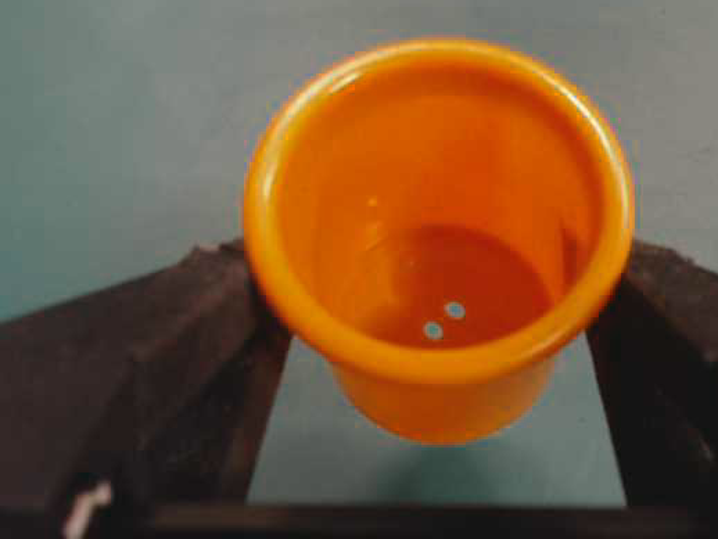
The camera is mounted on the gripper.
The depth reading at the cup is 159 millimeters.
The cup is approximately 52 millimeters in width.
